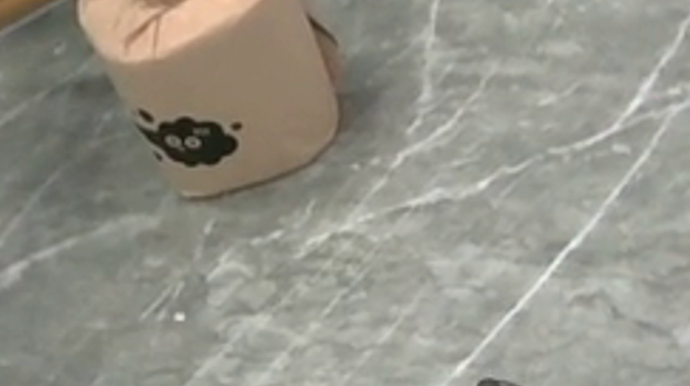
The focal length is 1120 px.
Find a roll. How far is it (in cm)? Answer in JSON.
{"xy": [205, 35], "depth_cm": 52.4}
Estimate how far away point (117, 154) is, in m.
0.67
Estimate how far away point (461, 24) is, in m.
0.61
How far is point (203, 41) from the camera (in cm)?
52.5
